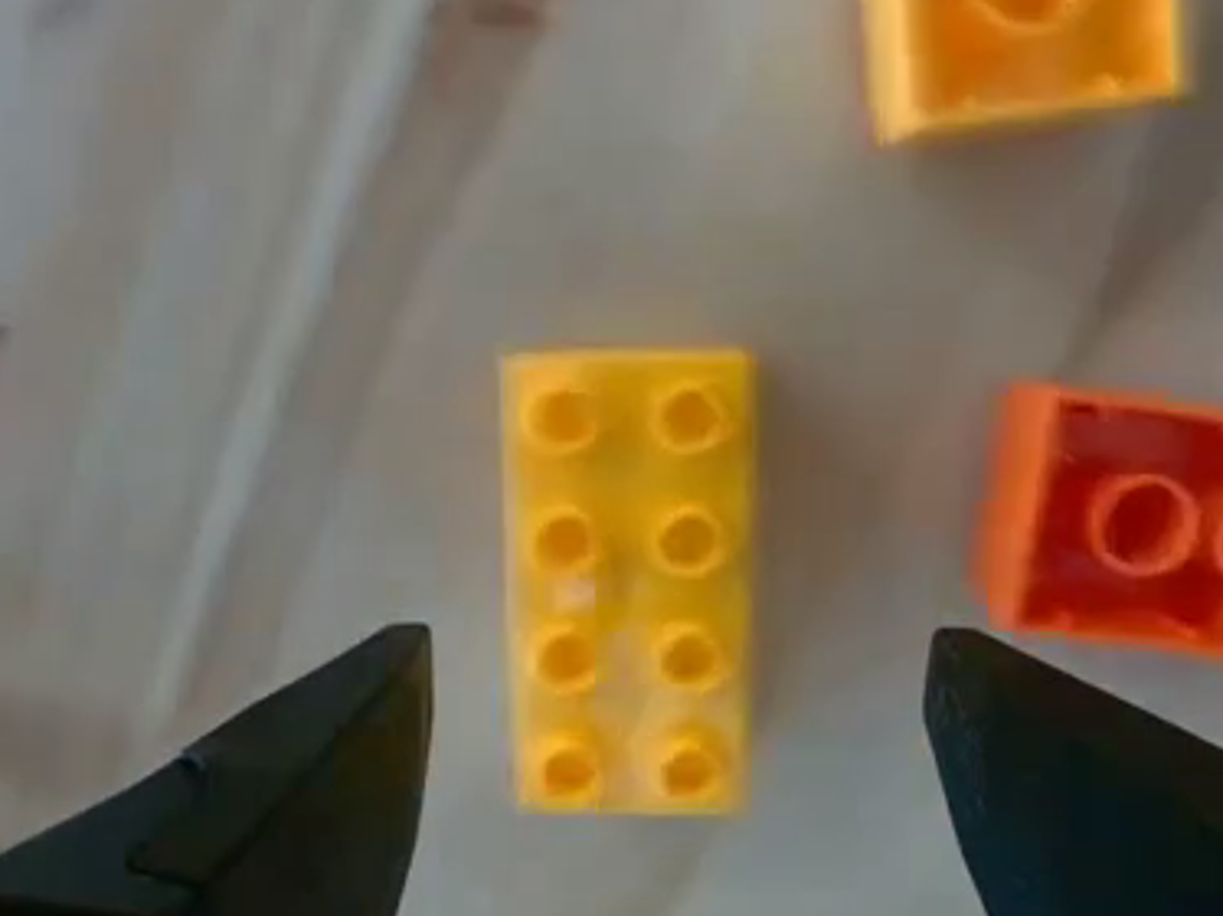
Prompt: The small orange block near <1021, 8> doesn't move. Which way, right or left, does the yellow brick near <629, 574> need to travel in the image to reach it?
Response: right

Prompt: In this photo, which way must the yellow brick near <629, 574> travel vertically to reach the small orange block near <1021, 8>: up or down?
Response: up

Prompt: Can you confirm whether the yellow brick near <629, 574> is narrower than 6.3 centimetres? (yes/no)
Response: yes

